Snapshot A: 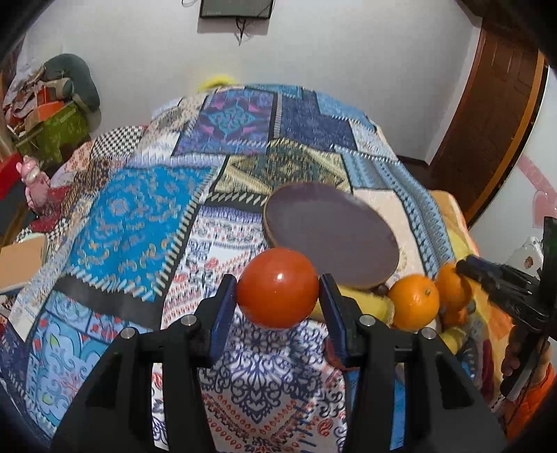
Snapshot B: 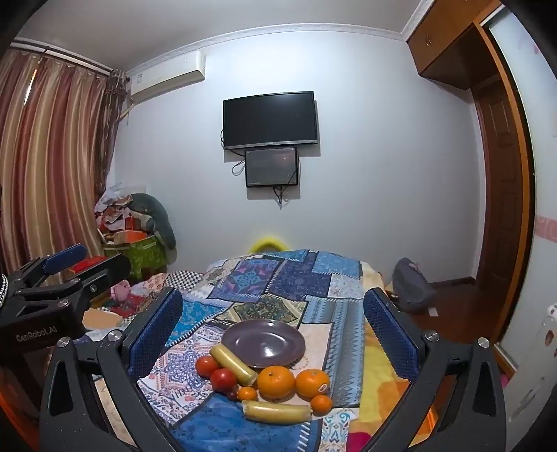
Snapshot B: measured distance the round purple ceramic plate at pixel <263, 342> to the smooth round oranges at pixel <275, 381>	0.172 metres.
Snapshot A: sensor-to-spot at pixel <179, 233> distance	0.237 metres.
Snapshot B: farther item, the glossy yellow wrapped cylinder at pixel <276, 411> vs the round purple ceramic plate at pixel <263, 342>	The round purple ceramic plate.
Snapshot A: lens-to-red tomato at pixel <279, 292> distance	0.099 metres.
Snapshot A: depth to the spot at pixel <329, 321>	0.089 metres.
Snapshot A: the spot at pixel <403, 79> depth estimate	1.193 metres.
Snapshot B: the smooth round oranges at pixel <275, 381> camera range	0.301 metres.
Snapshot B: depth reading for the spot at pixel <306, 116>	1.433 metres.
